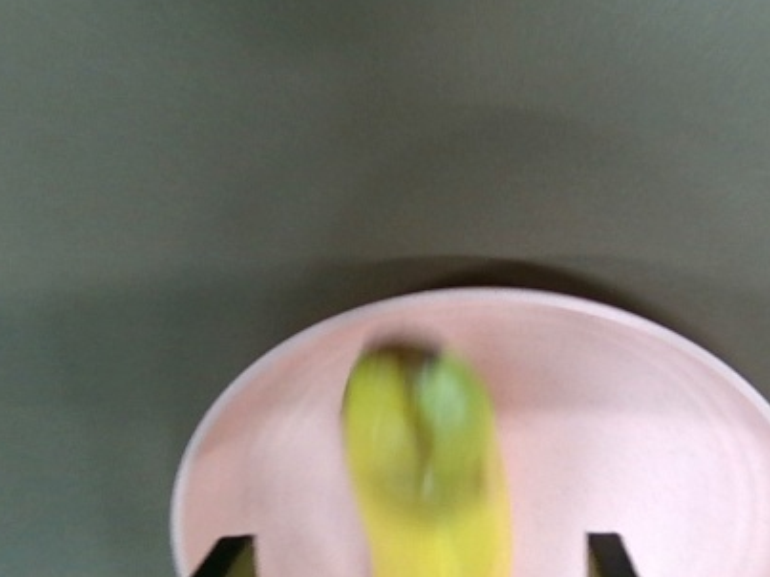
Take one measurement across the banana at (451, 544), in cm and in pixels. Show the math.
True span ≈ 4.3 cm
Edges: (370, 545), (511, 544)
Span in pixels = √((511 - 370)² + (545 - 544)²) = 141 px
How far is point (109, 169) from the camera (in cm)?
20.9
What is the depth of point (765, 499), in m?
0.224
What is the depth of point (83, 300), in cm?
22.8
